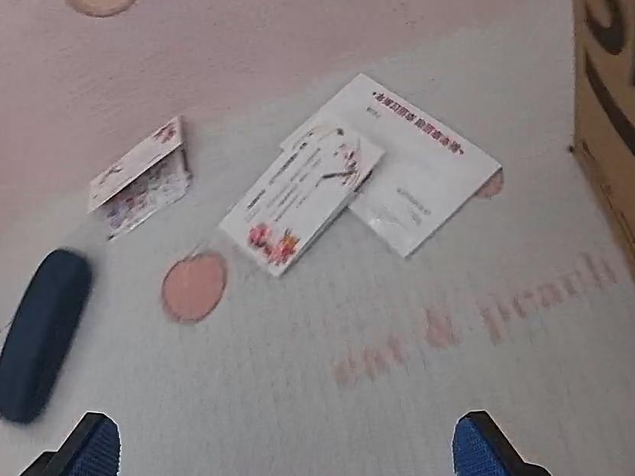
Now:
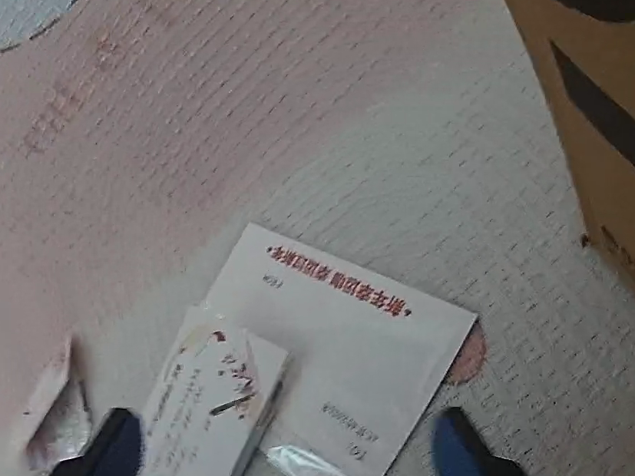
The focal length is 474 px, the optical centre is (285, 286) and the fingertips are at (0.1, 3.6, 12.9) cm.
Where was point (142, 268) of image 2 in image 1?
[264, 81]
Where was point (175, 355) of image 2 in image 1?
[304, 136]
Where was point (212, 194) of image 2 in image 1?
[335, 48]
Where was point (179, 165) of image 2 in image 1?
[317, 20]
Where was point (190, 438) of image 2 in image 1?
[303, 190]
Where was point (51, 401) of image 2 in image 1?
[150, 163]
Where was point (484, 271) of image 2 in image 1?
[511, 145]
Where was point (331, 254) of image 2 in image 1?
[418, 107]
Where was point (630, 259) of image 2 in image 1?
[593, 159]
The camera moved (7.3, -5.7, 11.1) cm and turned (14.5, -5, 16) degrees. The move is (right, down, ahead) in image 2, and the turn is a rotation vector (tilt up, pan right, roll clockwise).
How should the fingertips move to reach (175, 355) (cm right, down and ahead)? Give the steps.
Same point in image 1: (304, 136)
Lens distortion: small
With the camera's turn undone = (304, 136) rotated by (-14.5, 5, -16) degrees = (319, 254)
Shift in x = 319 - 175 = 144 px
Pixels from centre = 319 - 285 = 34 px
Depth = (focal length × move right - pixels from centre × move ahead) / shift = (474 × 7.3 - 34 × 11.1) / 144 = (3460.2 - 377.4) / 144 = 3082.8 / 144 = 21.4 cm
Right of the camera ≈ -5.1 cm
Down from the camera ≈ 3.2 cm
From the fingertips = (right, down, depth) - fingertips = (-5.1, 3.2, 21.4) - (0.1, 3.6, 12.9) = (-5.2, -0.4, 8.5) cm
Between the fingers? no
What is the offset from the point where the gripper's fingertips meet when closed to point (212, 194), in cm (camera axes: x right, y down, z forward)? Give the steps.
Same point in image 1: (335, 48)
Lens distortion: large, but it has little effect on this depth
With the camera's turn undone = (335, 48) rotated by (-14.5, 5, -16) degrees = (324, 172)
Shift in x = 324 - 212 = 112 px
Pixels from centre = 324 - 285 = 39 px
Depth = (focal length × move right - pixels from centre × move ahead) / shift = (474 × 7.3 - 39 × 11.1) / 112 = (3460.2 - 432.9) / 112 = 3027.3 / 112 = 27.0 cm
Right of the camera ≈ -4.3 cm
Down from the camera ≈ -5.4 cm
From the fingertips = (right, down, depth) - fingertips = (-4.3, -5.4, 27.0) - (0.1, 3.6, 12.9) = (-4.4, -9.0, 14.1) cm
Between the fingers? no
